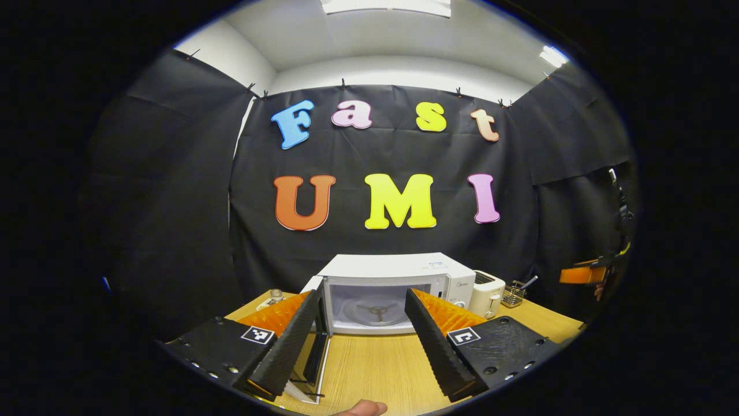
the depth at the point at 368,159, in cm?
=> 90.0 centimetres
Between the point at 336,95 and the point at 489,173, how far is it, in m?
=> 1.064 metres
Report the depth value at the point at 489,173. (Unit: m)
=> 0.863 metres
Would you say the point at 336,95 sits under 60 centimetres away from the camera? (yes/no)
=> No
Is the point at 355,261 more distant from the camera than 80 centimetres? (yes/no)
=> No
